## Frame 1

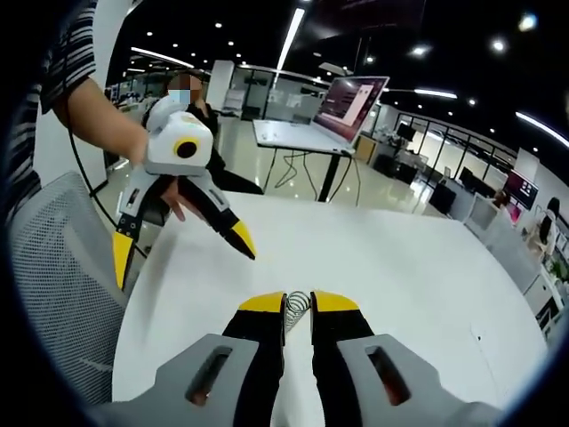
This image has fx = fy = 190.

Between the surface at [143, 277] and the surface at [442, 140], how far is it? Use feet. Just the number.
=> 20.7
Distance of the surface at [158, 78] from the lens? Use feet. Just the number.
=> 10.8
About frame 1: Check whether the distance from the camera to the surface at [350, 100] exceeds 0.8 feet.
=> Yep
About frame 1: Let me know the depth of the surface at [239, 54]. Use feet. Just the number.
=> 13.3
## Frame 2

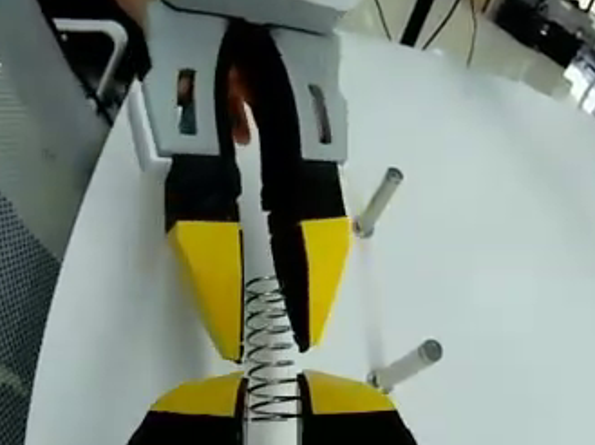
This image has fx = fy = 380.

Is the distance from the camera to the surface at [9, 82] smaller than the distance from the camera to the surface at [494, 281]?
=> Yep
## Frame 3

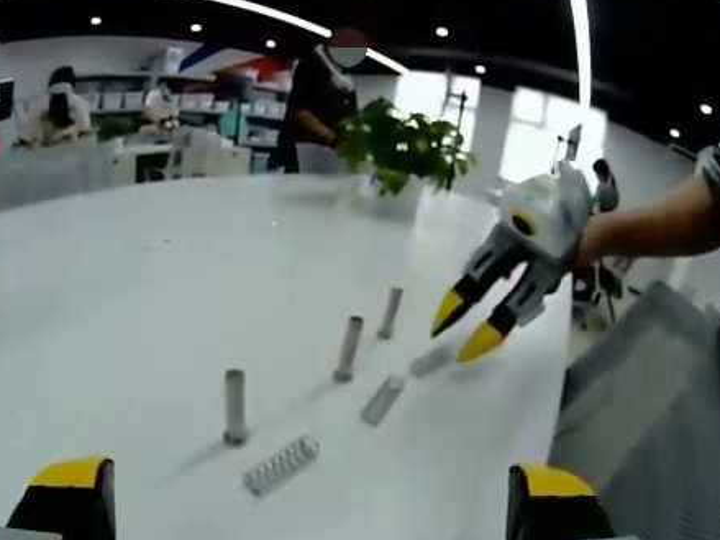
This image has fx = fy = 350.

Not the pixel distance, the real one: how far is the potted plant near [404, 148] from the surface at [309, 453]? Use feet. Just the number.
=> 2.8
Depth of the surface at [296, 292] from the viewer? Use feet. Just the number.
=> 1.4
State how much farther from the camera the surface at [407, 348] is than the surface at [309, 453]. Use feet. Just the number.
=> 0.5
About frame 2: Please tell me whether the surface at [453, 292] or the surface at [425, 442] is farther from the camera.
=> surface at [453, 292]
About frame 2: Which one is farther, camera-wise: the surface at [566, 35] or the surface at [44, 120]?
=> surface at [566, 35]
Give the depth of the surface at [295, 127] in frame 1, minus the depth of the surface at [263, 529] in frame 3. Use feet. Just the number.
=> 1.5
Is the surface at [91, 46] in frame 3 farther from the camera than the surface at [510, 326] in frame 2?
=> Yep
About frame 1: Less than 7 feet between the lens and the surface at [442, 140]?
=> Nope
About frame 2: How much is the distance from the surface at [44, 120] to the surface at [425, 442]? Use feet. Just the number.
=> 1.0
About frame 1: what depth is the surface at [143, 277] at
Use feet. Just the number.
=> 0.6
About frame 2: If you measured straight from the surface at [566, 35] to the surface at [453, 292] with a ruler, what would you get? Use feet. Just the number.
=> 17.7
